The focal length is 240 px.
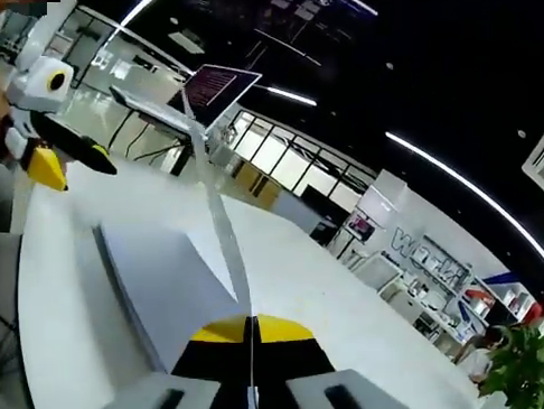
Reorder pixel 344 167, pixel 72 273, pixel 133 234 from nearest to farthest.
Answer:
pixel 72 273 → pixel 133 234 → pixel 344 167

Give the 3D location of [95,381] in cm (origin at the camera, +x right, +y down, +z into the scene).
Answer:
(-11.6, 12.0, 9.1)

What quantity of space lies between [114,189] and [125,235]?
0.535 feet

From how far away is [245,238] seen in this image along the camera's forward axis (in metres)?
0.587

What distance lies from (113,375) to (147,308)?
7.4 cm

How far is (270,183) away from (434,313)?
4481 millimetres

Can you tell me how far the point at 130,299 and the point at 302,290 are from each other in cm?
39.9

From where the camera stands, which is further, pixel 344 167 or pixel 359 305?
pixel 344 167

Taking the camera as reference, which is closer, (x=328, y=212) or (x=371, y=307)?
(x=371, y=307)

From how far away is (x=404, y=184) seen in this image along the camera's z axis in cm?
485.0

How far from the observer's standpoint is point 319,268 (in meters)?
0.782

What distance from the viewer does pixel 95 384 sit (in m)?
0.088

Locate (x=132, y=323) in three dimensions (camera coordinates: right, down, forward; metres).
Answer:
(-0.122, 0.106, 0.163)

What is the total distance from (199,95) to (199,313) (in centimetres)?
68.9

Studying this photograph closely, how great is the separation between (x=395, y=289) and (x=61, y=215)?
114.21 inches

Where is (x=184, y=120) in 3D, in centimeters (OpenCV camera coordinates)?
(-25.8, -25.5, 64.1)

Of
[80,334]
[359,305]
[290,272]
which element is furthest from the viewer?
[359,305]

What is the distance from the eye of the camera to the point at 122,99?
415 mm

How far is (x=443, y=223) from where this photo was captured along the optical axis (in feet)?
13.591

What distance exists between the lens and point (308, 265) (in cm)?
72.5

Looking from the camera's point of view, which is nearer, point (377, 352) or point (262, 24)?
point (377, 352)

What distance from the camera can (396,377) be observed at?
34.3 centimetres

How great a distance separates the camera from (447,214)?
414.7 cm
